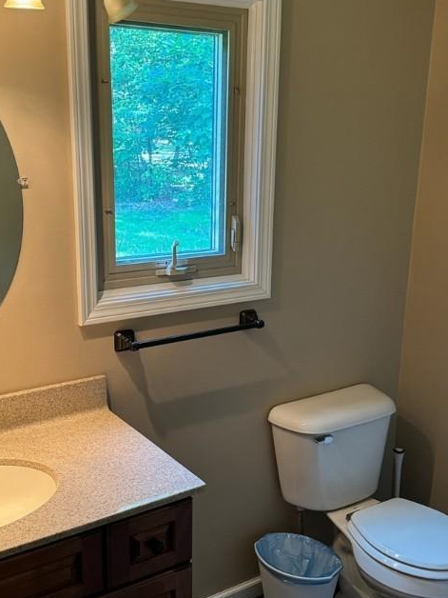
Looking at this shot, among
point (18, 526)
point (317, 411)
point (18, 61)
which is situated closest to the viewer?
point (18, 526)

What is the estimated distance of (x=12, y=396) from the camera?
5.62 ft

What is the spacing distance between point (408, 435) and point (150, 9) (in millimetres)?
1868

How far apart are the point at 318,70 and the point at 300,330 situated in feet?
2.82

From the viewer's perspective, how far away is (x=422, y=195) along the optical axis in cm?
244

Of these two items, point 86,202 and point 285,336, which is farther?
point 285,336

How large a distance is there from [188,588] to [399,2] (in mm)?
1919

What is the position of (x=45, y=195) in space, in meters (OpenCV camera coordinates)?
(-0.46, -0.27, 1.68)

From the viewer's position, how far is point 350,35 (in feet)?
6.94

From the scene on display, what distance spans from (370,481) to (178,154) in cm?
135

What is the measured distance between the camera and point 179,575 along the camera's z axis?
1535mm

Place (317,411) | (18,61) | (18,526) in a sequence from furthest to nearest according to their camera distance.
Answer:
(317,411) → (18,61) → (18,526)

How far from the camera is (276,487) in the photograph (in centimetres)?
238

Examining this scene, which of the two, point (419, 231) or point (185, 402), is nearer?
point (185, 402)

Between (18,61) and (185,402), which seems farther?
(185,402)

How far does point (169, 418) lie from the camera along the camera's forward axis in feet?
6.74

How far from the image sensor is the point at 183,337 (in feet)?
6.37

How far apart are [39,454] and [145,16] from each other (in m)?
1.18

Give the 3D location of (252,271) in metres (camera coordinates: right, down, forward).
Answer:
(0.09, -0.09, 2.10)

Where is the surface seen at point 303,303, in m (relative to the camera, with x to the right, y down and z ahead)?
(0.28, 0.01, 2.27)

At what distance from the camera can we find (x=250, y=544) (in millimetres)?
2365

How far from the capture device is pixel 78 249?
175 centimetres

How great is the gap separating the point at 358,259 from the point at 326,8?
0.84 metres
